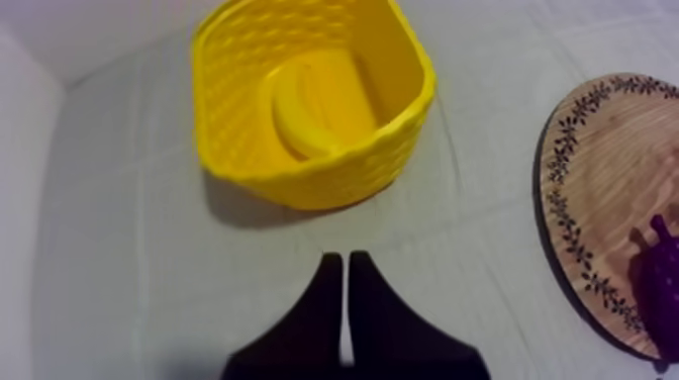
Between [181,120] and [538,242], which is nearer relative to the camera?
[538,242]

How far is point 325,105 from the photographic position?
413 mm

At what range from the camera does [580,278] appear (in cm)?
28.9

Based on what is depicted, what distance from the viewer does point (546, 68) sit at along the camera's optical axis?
39.8 centimetres

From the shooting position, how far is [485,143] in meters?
0.38

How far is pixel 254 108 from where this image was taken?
0.41 meters

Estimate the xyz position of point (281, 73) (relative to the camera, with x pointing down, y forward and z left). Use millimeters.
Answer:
(-137, 432, 66)

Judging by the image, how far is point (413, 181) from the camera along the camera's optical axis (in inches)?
14.68

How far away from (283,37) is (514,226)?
0.31 meters

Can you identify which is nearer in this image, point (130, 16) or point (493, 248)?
point (493, 248)

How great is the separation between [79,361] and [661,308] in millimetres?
594

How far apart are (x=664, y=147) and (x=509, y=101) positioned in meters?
0.20

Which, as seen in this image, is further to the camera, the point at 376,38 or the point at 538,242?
the point at 376,38

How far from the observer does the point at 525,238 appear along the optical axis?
0.33 m

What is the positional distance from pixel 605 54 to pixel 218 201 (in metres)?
0.51

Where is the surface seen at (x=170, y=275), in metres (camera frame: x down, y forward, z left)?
(0.086, 0.374, 0.176)

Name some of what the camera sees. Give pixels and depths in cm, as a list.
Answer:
- banana (313,112): 41.0 cm

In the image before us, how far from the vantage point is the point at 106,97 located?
1.659ft
